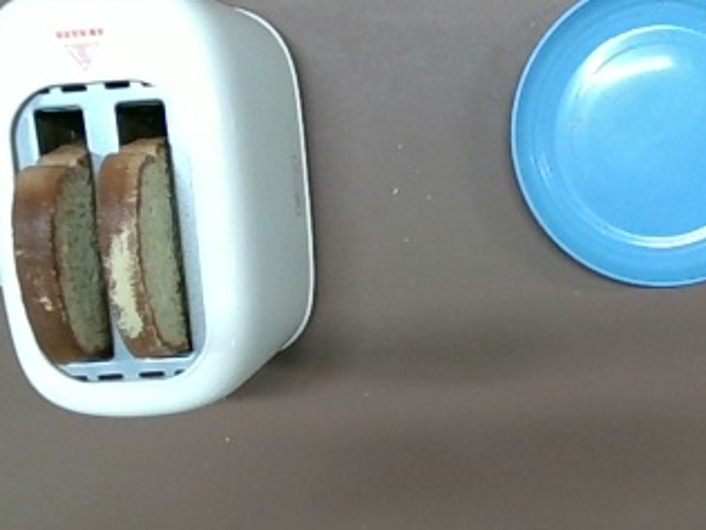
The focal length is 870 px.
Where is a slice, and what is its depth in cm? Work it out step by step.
Position in the image: (148, 309)
Edge pixels: (128, 143), (154, 356)
Apparent size = sqrt((154 - 128)**2 + (356 - 143)**2) = 215 px
Real size ~ 10.0 cm
Depth = focal length * real size / apparent size = 870 * 10.0 / 215 = 40.5 cm
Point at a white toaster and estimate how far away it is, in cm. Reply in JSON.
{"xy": [103, 63], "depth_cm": 41.2}
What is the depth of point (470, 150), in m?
0.576
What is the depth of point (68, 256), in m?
0.401
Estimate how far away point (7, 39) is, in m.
0.410
